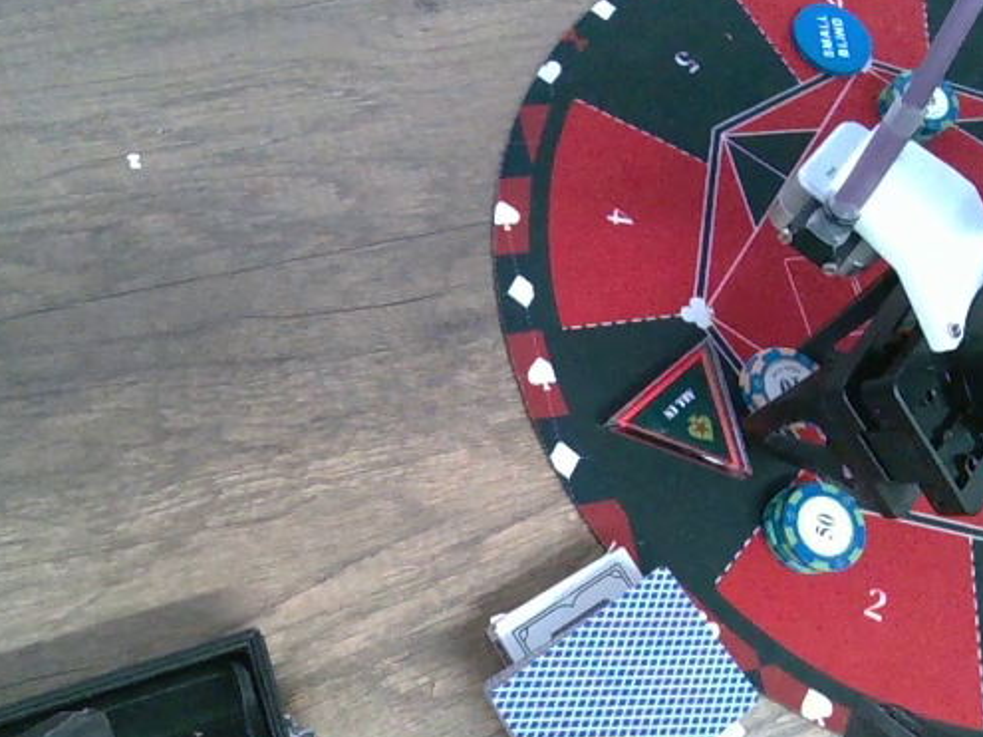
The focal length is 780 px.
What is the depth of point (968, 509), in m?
0.274
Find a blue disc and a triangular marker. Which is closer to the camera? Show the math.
Blue disc: at (831, 36), depth ≈ 44.5 cm
Triangular marker: at (686, 416), depth ≈ 36.0 cm
Comparison: 36.0 < 44.5
Closer to the camera: triangular marker
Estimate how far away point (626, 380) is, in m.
0.364
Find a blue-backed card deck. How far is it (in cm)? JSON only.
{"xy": [636, 698], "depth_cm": 28.7}
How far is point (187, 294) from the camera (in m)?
0.345
